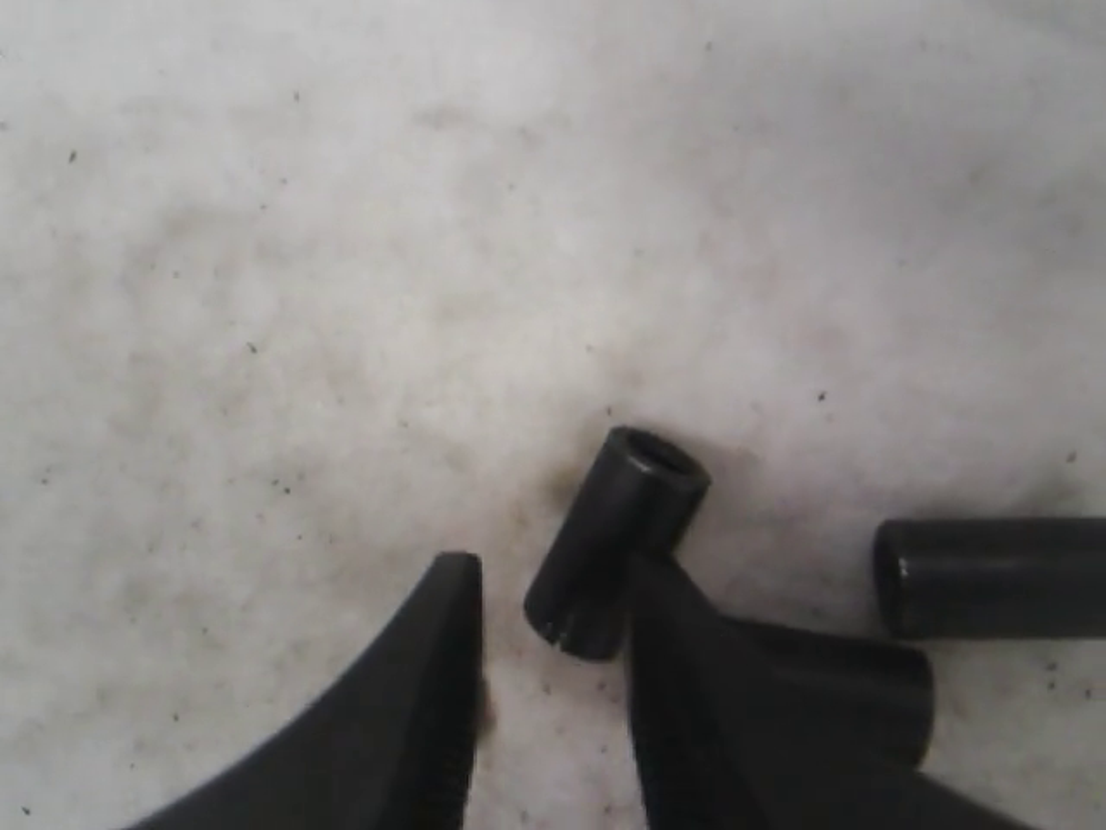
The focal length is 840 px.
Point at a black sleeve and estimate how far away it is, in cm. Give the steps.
Position in the image: (617, 542)
Edge pixels: (558, 646), (669, 441)
Span in pixels = √((669 - 558)² + (646 - 441)²) = 233 px
Real span ≈ 3.7 cm
Depth = focal length × real span / span in pixels = 840 × 3.7 / 233 = 13.3 cm
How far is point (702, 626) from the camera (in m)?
0.093
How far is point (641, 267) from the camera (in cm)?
13.4
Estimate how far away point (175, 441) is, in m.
0.151
